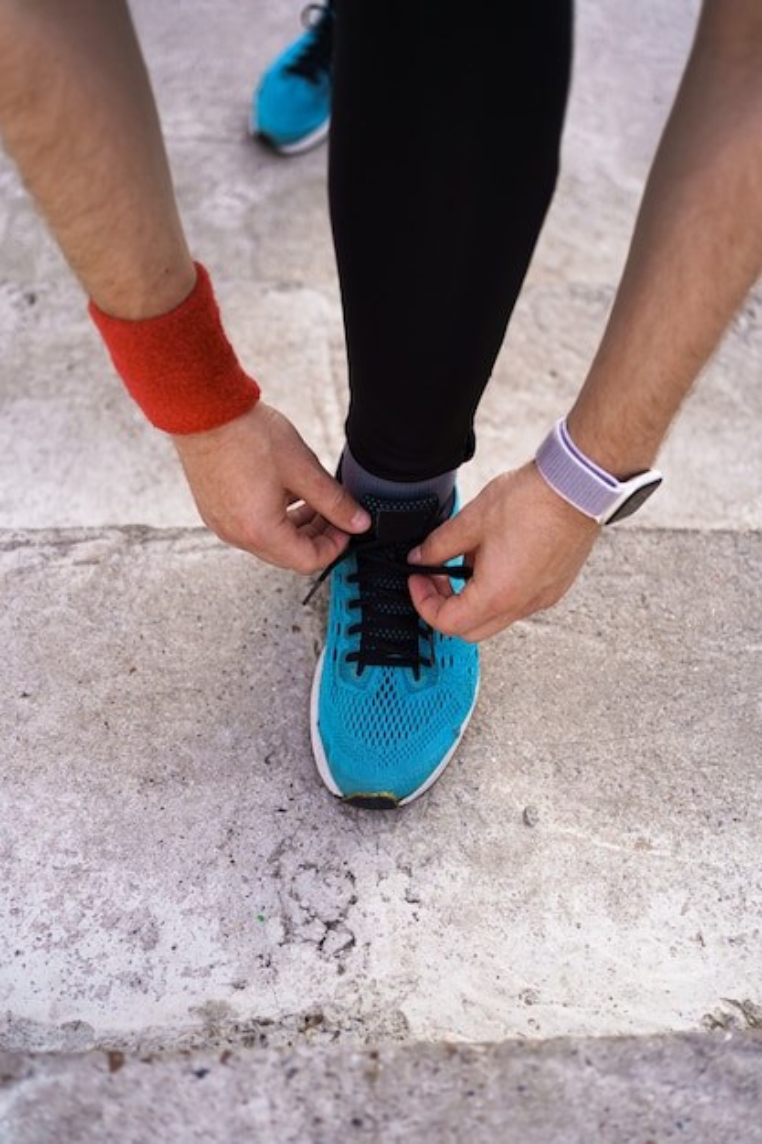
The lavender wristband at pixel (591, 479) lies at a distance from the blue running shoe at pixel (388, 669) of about 0.221m.
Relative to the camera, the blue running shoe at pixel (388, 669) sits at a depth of 0.951m.
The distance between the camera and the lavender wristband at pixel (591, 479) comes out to 0.801m.
